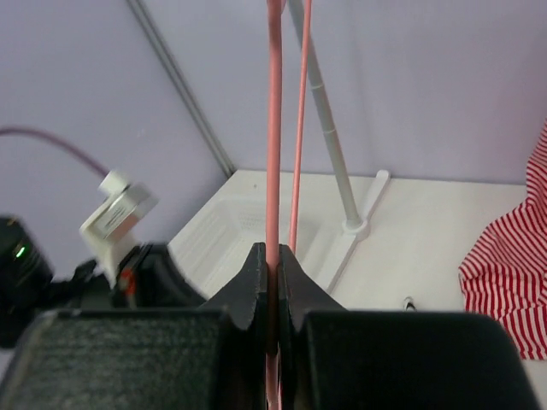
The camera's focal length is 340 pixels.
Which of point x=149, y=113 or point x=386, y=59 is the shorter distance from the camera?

point x=386, y=59

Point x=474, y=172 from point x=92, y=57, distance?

90.6 cm

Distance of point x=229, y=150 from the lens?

109.9 cm

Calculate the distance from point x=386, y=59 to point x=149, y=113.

63.4 cm

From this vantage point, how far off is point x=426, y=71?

60.1 cm

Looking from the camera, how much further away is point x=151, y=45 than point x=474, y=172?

20.8 cm

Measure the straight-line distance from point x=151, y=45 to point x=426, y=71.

70.7 cm

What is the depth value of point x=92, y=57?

79.2 cm

